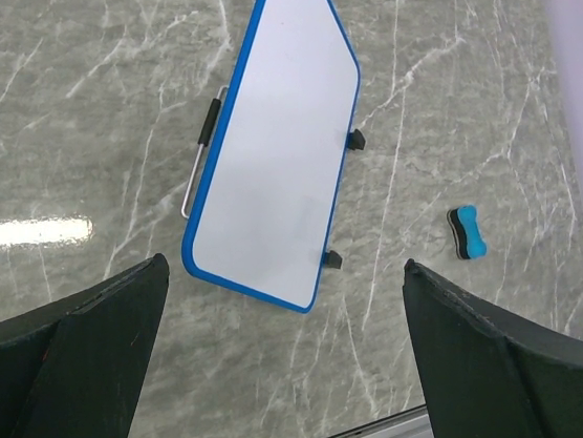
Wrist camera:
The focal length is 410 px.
camera proximity the grey marbled table at <93, 91> vs the small blue eraser at <469, 233> = The grey marbled table.
estimated 3D distance, the small blue eraser at <469, 233> to the grey marbled table at <93, 91> = 48 centimeters.
the surface at <201, 3> camera range = 45 centimeters.
viewer distance to the surface at <273, 241> = 34 centimeters.
range to the surface at <298, 320> = 45 centimeters.
